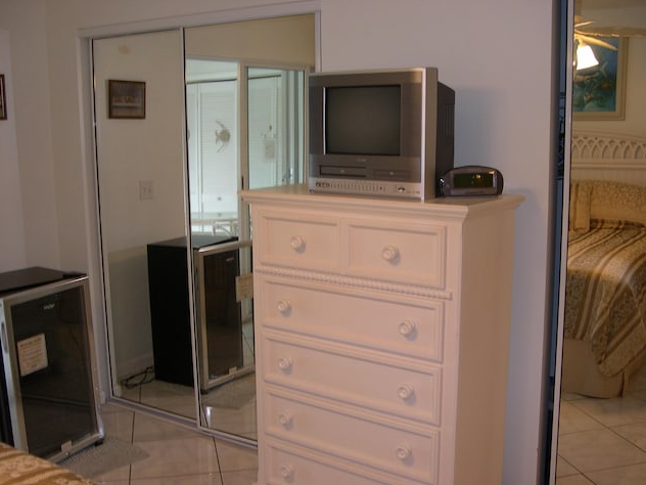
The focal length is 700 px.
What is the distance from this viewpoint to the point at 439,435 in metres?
2.13

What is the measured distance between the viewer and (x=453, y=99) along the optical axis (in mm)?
2331

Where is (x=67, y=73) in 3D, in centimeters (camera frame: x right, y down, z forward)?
(-130, -87, 360)

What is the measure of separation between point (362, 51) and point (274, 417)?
1.40 m

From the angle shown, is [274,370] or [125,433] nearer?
[274,370]

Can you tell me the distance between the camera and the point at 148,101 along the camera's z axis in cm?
344

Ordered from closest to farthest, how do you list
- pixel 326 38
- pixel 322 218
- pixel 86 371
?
pixel 322 218 → pixel 326 38 → pixel 86 371

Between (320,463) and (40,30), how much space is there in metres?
2.65

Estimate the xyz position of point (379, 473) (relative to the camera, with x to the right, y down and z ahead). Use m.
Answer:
(0.18, 0.74, 2.27)

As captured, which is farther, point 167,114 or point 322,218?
point 167,114

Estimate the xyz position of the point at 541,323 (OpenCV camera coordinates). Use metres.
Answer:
(0.76, 0.28, 2.46)

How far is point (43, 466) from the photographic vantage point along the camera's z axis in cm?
180

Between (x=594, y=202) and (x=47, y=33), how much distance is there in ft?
9.27

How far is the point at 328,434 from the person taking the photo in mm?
2368

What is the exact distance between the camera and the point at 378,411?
2.24m

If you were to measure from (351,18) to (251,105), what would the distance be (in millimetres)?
642

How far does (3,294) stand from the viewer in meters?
2.93

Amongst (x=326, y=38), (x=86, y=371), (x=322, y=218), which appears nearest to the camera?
(x=322, y=218)

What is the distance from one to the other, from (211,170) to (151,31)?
2.39 feet

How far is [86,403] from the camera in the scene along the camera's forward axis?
3.29 meters

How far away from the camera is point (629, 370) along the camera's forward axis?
243 cm

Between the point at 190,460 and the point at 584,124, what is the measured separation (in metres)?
2.19

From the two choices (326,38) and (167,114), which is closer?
(326,38)
